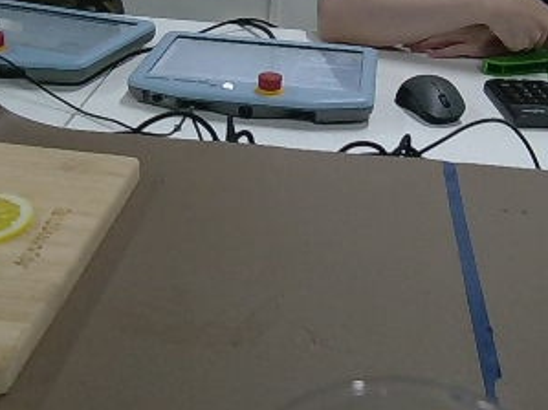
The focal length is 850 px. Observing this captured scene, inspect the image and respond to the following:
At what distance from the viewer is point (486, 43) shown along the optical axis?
122.8 cm

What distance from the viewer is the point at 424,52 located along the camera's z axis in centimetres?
124.8

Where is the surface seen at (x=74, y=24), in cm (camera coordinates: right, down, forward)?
(-27.7, -25.1, 117.9)

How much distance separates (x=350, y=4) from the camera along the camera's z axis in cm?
123.0

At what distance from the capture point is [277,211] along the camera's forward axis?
590mm

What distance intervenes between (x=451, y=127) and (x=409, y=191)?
40.0 centimetres

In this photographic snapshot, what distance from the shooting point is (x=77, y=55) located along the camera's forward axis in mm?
1067

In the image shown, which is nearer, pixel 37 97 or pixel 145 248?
pixel 145 248

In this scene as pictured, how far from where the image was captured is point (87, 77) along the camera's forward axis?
1.057 m

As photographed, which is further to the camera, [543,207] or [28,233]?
[543,207]

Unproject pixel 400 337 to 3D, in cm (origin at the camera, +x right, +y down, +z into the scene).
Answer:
(7.0, 7.3, 47.1)

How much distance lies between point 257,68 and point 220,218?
52.1cm

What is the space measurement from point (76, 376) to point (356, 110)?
614 mm

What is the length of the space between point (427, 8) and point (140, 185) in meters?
0.718

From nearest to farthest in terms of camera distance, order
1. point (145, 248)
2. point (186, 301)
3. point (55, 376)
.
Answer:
point (55, 376)
point (186, 301)
point (145, 248)

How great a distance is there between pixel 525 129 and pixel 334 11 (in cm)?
37.3

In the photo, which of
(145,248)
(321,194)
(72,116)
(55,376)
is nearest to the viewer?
(55,376)

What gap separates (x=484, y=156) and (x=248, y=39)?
0.396 metres

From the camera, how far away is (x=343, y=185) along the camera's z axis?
63.0cm

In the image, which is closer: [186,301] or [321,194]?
[186,301]

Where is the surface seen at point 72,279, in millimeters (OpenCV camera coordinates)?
(-113, 41, 486)

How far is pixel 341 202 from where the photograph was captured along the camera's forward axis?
1.988 ft

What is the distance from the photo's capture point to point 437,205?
61.1 cm
